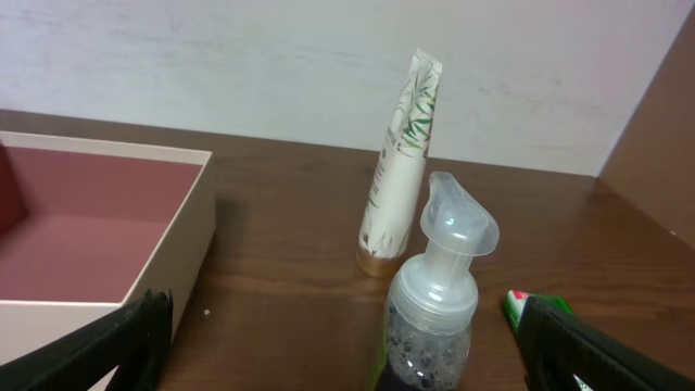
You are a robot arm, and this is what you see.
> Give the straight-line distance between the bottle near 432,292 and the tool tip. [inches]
3
